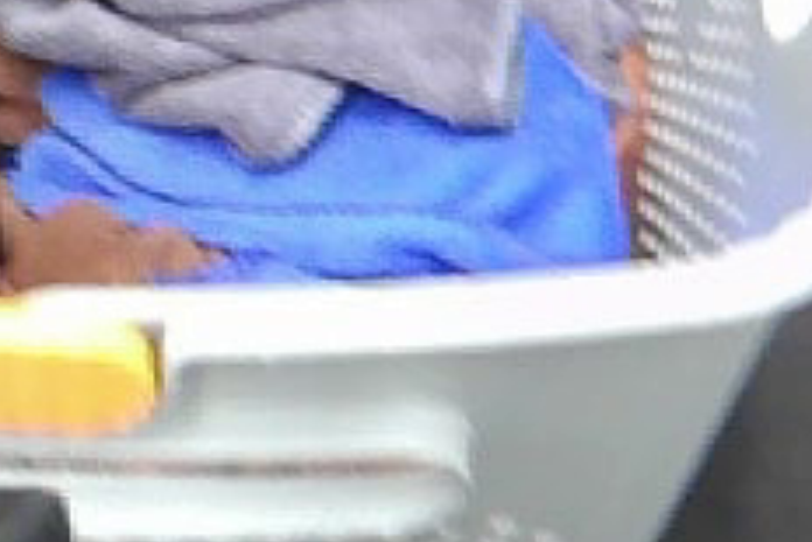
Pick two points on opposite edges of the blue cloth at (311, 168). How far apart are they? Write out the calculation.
Actual size ≈ 14.6 cm
Edges: (20, 197), (609, 140)
Size in the image = √((609 − 20)² + (197 − 140)²) = 592 px
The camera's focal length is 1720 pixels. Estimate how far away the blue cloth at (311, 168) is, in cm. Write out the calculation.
Depth = focal length × actual size ÷ size in the image = 1720 × 14.6 ÷ 592 = 42.4 cm
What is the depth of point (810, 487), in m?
0.47
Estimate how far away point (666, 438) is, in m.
0.31
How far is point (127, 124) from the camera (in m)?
0.43
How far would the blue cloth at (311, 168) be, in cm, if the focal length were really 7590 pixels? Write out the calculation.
Depth = focal length × actual size ÷ size in the image = 7590 × 14.6 ÷ 592 = 187.2 cm
